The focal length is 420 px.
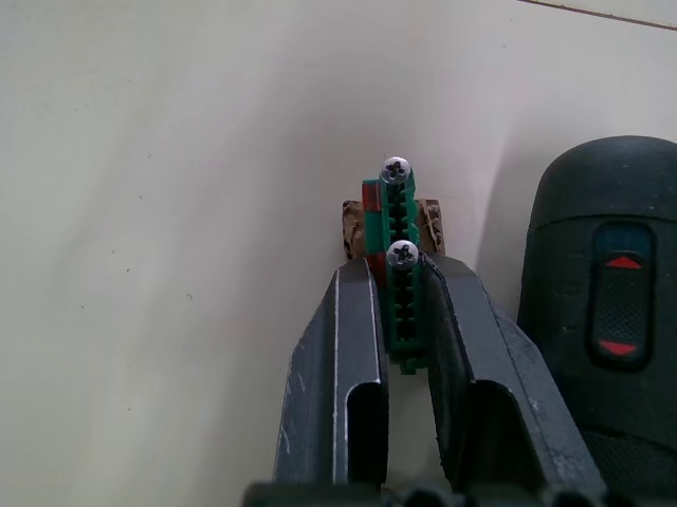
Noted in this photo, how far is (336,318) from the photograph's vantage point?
6.9cm

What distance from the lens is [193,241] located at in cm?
11.1

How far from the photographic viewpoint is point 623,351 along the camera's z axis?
76mm

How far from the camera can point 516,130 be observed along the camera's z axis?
0.12 metres

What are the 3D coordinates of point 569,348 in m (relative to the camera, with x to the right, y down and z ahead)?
(0.045, 0.019, 0.080)

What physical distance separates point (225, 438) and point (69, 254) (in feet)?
0.21

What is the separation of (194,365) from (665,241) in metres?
0.11

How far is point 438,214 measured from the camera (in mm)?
107

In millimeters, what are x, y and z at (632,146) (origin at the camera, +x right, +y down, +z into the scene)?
(66, -24, 92)

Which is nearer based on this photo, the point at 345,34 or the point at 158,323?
the point at 158,323

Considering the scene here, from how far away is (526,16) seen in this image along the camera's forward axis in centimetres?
13.6

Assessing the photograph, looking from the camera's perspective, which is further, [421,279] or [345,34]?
[345,34]

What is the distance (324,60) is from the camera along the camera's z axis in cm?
13.2

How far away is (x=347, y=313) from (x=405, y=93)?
0.277 ft

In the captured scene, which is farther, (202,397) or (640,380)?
(202,397)

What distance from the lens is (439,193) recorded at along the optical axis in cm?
11.4
